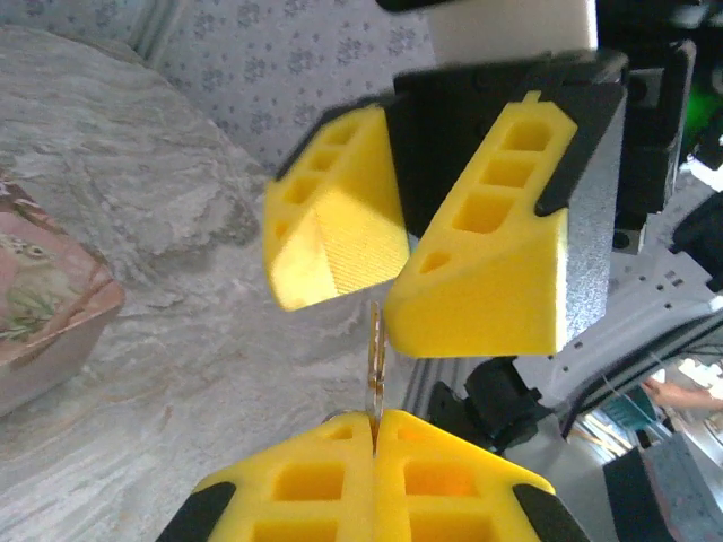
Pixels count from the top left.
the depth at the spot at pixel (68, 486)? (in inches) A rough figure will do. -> It's roughly 11 in from the lens.
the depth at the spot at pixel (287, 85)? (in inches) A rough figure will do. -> It's roughly 30 in from the lens.
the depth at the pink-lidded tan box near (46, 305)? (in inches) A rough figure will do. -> It's roughly 10 in from the lens.
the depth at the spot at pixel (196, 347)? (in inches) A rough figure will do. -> It's roughly 16 in from the lens.
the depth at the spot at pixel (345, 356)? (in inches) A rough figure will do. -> It's roughly 22 in from the lens.
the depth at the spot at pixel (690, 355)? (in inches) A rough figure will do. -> It's roughly 27 in from the lens.
